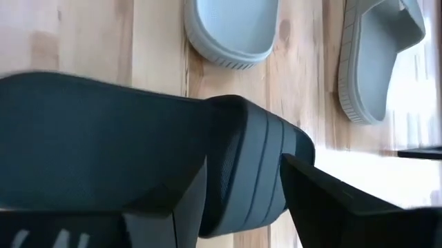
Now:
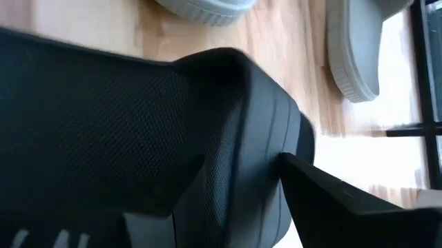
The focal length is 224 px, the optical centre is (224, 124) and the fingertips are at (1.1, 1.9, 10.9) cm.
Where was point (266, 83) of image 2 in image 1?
[261, 113]
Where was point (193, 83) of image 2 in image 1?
[214, 112]
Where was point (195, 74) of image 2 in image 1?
[215, 107]
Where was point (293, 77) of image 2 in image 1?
[303, 101]
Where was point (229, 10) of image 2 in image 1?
[250, 61]
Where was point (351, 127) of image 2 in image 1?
[358, 145]
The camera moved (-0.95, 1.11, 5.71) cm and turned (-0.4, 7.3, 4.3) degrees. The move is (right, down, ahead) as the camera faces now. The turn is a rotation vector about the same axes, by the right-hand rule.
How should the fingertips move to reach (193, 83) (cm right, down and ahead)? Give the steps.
Match in image 1: (214, 112)
Lens distortion: small
With the camera's turn undone = (214, 112) rotated by (0.4, -7.3, -4.3) degrees = (184, 112)
Shift in y = 112 - 83 = 29 px
Pixels from centre = 112 - 124 = -12 px
Depth = (focal length * move down - pixels from centre * move ahead) / shift = (224 * 1.11 - (-12) * 5.71) / 29 = (248.64 - (-68.52)) / 29 = 317.16 / 29 = 10.9 cm
Right of the camera = (x - centre x) * depth / focal length = (193 - 224) * 10.9 / 224 = -1.5 cm
Down from the camera = (y - centre y) * depth / focal length = (83 - 124) * 10.9 / 224 = -2.0 cm
Offset = (right, down, depth) - fingertips = (-1.5, -2.0, 10.9) - (1.1, 1.9, 10.9) = (-2.6, -3.9, 0.0) cm
Between the fingers? no
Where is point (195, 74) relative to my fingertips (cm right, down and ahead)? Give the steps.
Match in image 1: (215, 107)
Lens distortion: small
With the camera's turn undone = (215, 107) rotated by (0.4, -7.3, -4.3) degrees = (185, 107)
Shift in y = 107 - 74 = 33 px
Pixels from centre = 107 - 124 = -17 px
Depth = (focal length * move down - pixels from centre * move ahead) / shift = (224 * 1.11 - (-17) * 5.71) / 33 = (248.64 - (-97.07)) / 33 = 345.71 / 33 = 10.5 cm
Right of the camera = (x - centre x) * depth / focal length = (195 - 224) * 10.5 / 224 = -1.4 cm
Down from the camera = (y - centre y) * depth / focal length = (74 - 124) * 10.5 / 224 = -2.3 cm
Offset = (right, down, depth) - fingertips = (-1.4, -2.3, 10.5) - (1.1, 1.9, 10.9) = (-2.5, -4.2, -0.4) cm
Between the fingers? no
